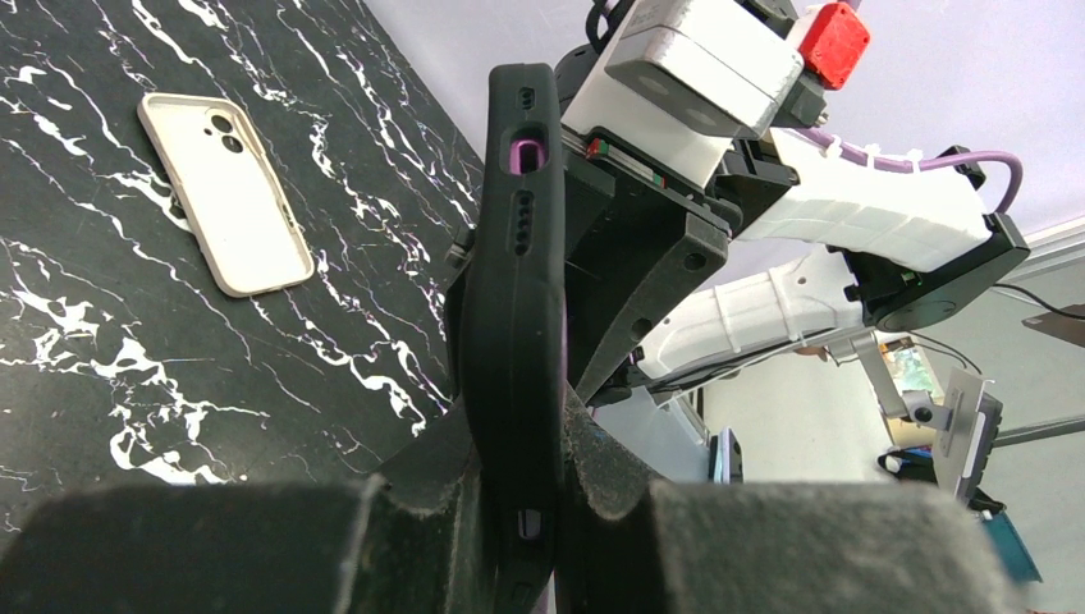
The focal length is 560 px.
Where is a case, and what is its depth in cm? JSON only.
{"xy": [512, 256], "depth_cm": 6.9}
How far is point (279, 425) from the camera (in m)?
0.371
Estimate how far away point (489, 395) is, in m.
0.065
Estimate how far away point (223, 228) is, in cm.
38.6
